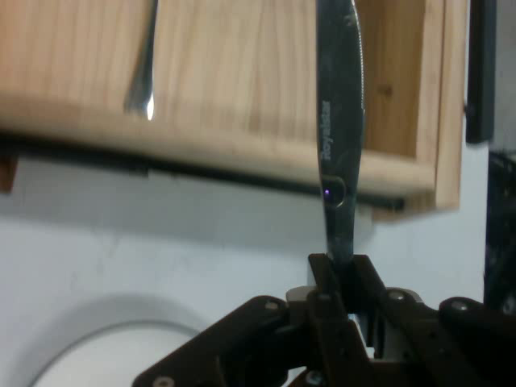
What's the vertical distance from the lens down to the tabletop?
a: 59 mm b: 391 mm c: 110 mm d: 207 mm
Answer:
b: 391 mm
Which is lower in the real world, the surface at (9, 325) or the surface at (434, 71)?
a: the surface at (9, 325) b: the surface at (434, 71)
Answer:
a: the surface at (9, 325)
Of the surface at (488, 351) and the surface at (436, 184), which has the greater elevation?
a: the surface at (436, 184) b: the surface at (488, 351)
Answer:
b: the surface at (488, 351)
